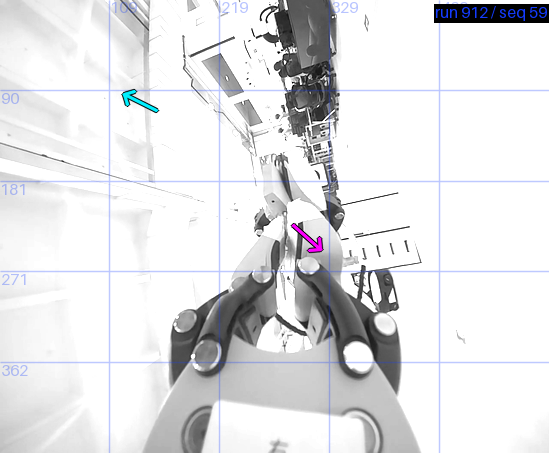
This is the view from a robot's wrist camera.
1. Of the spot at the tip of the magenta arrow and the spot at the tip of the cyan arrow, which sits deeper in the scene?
spot at the tip of the cyan arrow
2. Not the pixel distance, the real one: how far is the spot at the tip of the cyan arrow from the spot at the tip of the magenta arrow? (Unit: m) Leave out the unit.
5.4
